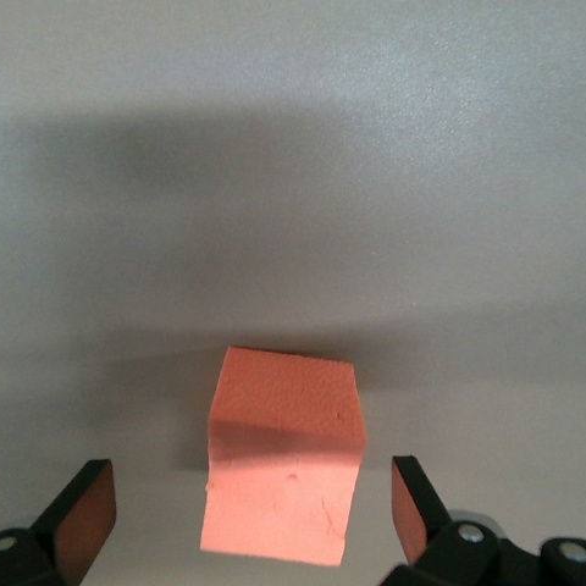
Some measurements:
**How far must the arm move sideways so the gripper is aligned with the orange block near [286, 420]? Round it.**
right by 1 centimeter

